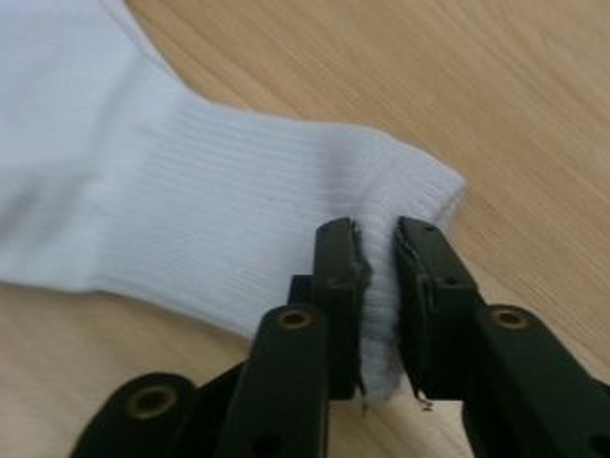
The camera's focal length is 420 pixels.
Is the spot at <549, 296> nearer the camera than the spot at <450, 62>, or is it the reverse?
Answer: the spot at <549, 296>
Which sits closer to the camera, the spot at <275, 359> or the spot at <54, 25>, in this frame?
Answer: the spot at <275, 359>
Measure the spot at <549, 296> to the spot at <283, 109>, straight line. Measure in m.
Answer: about 0.120 m
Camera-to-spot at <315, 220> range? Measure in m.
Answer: about 0.127 m
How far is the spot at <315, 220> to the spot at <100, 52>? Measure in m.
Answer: about 0.128 m
